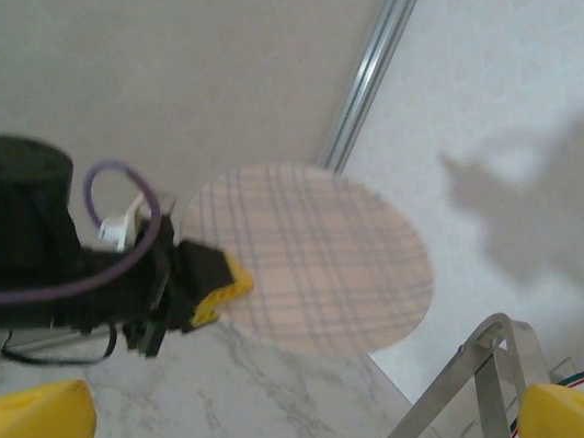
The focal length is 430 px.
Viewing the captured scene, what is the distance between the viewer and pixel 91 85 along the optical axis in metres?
0.507

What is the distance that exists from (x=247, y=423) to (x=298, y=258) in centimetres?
33.1

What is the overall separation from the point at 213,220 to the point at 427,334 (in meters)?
0.452

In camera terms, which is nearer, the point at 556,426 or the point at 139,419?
the point at 556,426

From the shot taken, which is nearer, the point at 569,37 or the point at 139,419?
the point at 569,37

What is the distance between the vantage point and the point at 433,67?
0.663 metres

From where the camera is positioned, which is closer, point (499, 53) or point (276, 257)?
point (276, 257)

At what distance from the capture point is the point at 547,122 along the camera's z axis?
1.759 ft

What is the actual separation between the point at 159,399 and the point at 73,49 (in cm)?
45.8

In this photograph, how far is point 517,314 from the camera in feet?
1.907

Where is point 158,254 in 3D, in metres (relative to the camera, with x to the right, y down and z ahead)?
(-0.092, 0.025, 0.300)

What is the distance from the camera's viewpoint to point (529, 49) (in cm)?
54.7

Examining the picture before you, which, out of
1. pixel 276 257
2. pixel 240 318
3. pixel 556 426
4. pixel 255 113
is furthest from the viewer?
pixel 255 113

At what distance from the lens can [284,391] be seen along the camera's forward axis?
0.681 meters

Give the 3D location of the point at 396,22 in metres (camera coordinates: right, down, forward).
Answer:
(0.165, -0.311, 0.689)

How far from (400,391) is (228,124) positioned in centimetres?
54.8

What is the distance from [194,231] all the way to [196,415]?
1.072ft

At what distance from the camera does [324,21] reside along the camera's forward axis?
2.121ft

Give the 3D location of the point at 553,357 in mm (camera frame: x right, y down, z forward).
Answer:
(345, 182, 546)

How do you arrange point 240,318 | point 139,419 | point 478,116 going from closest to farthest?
point 240,318
point 139,419
point 478,116

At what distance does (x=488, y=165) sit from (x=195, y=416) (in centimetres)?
54.3

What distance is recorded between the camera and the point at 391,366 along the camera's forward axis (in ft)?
2.529

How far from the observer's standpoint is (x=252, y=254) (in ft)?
1.343
